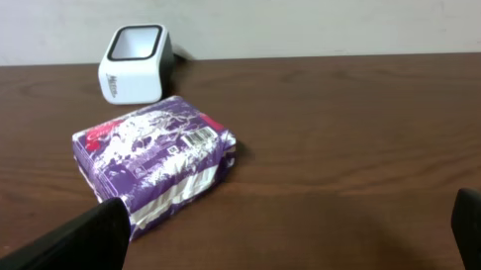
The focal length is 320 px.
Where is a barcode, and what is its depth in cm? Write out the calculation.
Pixel: (202, 135)
Edge pixels: (186, 142), (212, 131)
Apparent size = √((212 − 186)² + (142 − 131)²) = 28 px
Real size ≈ 2.8 cm
Depth = focal length × real size ÷ apparent size = 320 × 2.8 ÷ 28 = 32.0 cm
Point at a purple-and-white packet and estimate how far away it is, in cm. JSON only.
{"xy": [153, 156], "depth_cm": 28.1}
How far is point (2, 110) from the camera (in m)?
0.477
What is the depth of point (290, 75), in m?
0.543
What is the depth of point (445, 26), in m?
0.583
